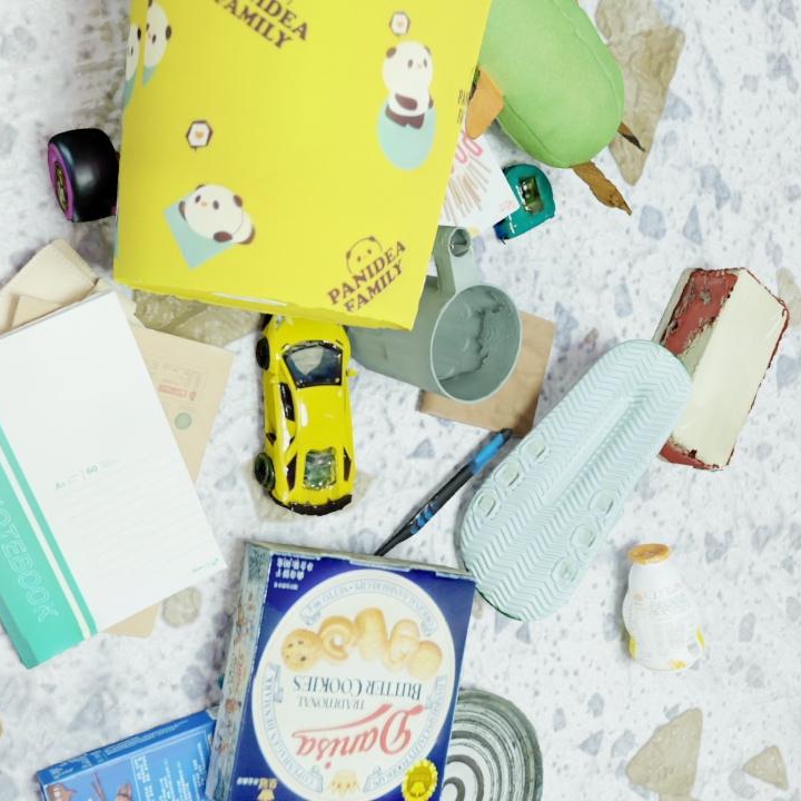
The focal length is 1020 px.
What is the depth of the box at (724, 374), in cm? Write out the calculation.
Opposite edges: (747, 269), (664, 459)
Actual span ≈ 18.0 cm
Span in pixels = sqrt((747 - 664)^2 + (459 - 269)^2) = 207 px
Depth = focal length * actual span / span in pixels = 1020 * 18.0 / 207 = 88.7 cm
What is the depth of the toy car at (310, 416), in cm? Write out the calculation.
Opposite edges: (303, 318), (301, 514)
Actual span ≈ 14.0 cm
Span in pixels = sqrt((303 - 301)^2 + (514 - 318)^2) = 196 px
Depth = focal length * actual span / span in pixels = 1020 * 14.0 / 196 = 72.9 cm
